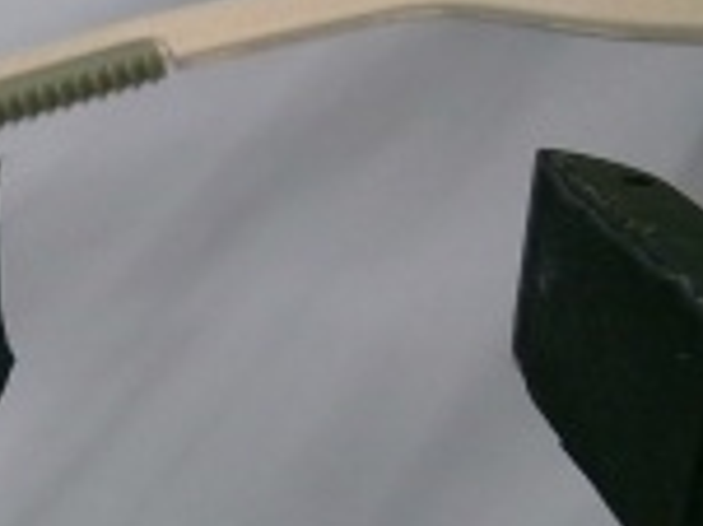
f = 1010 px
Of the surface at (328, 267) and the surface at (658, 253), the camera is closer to the surface at (658, 253).
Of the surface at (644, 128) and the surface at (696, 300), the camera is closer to the surface at (696, 300).
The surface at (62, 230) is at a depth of 24.0 cm.
